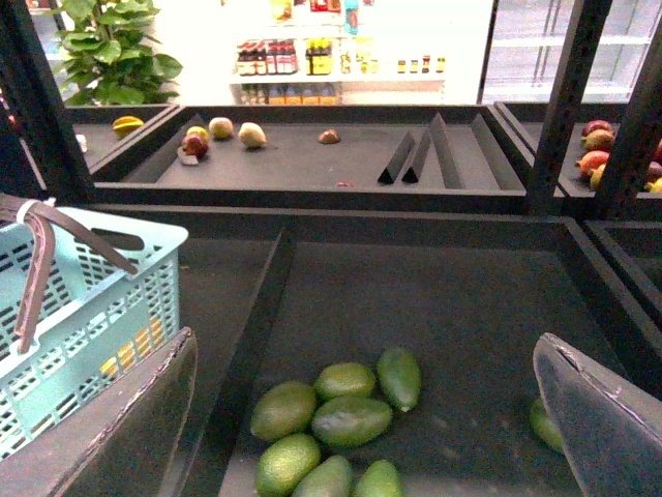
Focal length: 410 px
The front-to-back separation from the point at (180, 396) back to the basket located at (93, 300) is 34 centimeters.
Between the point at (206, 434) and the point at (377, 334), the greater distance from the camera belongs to the point at (377, 334).
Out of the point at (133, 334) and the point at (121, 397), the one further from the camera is the point at (133, 334).
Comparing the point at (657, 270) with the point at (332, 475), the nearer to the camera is the point at (332, 475).
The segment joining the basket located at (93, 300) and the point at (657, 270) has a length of 96 centimeters.
